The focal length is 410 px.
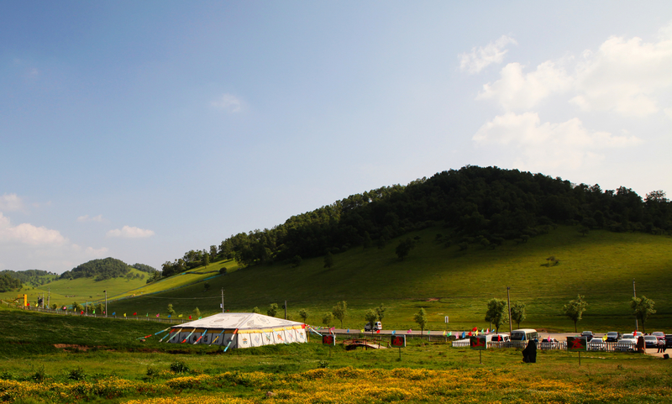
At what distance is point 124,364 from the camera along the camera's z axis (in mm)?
26188

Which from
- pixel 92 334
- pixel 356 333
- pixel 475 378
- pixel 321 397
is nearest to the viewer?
pixel 321 397

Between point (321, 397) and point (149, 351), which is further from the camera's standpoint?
point (149, 351)

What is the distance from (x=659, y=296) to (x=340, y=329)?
59.2 metres

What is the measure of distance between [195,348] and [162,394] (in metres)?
21.3

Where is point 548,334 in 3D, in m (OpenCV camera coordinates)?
(29.55, 18.42, 56.22)

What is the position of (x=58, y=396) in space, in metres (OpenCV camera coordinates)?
(-10.63, 7.46, 15.51)

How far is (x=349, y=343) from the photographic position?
44719 mm

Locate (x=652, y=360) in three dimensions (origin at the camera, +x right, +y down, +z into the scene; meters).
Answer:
(22.02, 11.05, 28.20)

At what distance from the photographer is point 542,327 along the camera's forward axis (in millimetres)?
64188

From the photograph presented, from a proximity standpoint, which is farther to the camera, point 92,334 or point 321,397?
point 92,334

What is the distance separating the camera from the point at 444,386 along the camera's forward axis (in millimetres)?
18000

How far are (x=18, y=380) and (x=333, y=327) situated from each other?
57.0 meters

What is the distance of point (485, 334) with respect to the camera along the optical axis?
4984 cm

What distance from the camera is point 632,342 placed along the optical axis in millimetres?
37906

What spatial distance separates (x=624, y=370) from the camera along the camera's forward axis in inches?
866

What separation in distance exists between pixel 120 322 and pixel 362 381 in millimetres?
43941

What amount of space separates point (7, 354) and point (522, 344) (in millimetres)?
43442

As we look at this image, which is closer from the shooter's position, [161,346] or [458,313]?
[161,346]

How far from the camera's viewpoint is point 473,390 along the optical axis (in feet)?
55.9

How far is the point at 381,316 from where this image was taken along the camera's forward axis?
222 ft

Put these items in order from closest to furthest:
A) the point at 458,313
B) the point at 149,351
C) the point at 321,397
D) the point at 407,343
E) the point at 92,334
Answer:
the point at 321,397, the point at 149,351, the point at 92,334, the point at 407,343, the point at 458,313

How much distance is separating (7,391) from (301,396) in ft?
35.5
